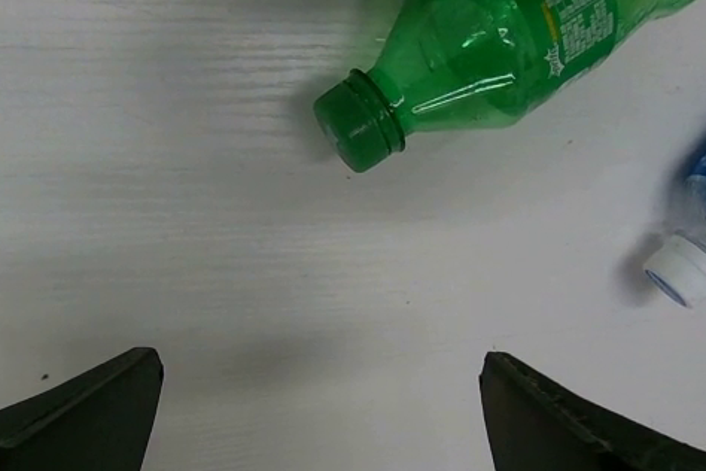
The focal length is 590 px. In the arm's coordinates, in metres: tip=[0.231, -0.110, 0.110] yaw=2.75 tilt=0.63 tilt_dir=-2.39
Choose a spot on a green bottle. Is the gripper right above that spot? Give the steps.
Green bottle: pixel (514, 15)
Where the gripper would land: (256, 264)
Gap right in the image ~ 0.073 m
Gap up in the image ~ 0.090 m
Image right, in the arm's axes = (cos(yaw), sin(yaw)) = (cos(2.75), sin(2.75)) = (-0.924, 0.382)
Image up, in the arm's axes = (-sin(yaw), cos(yaw)) = (-0.382, -0.924)
Move = gap right * image right + gap up * image up = 0.073 * (-0.924, 0.382) + 0.090 * (-0.382, -0.924) = (-0.102, -0.055) m
New position = tip + move = (0.231, -0.110) + (-0.102, -0.055) = (0.129, -0.165) m
Length of the move = sqrt((-0.102)**2 + (-0.055)**2) = 0.116 m
Lined up (within 0.02 m)? 0.116 >= 0.02, so no
